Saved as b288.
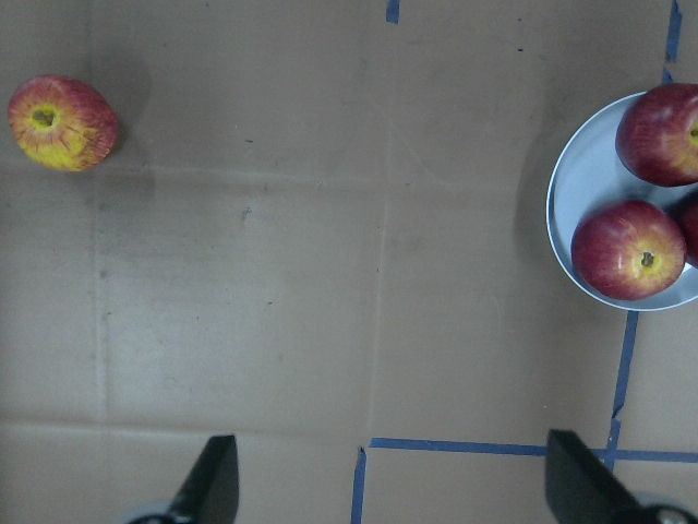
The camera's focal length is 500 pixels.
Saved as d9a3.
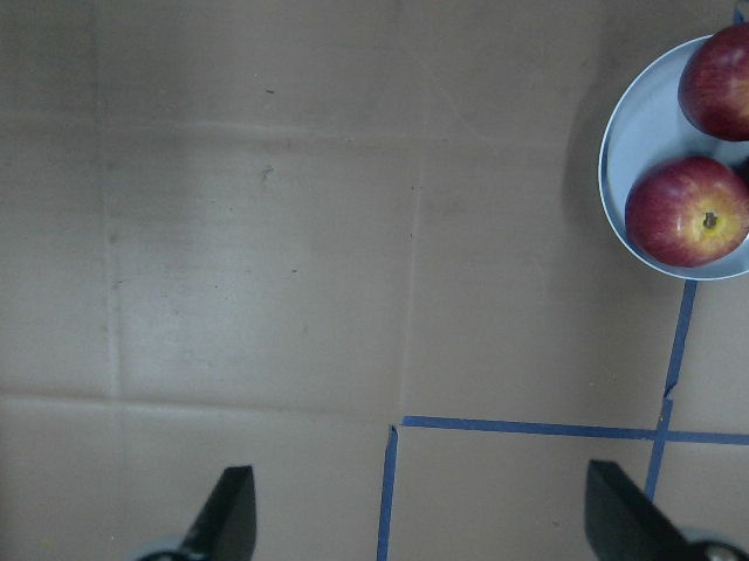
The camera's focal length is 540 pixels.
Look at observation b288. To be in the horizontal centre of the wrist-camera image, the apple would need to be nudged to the right.
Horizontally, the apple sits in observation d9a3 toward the right.
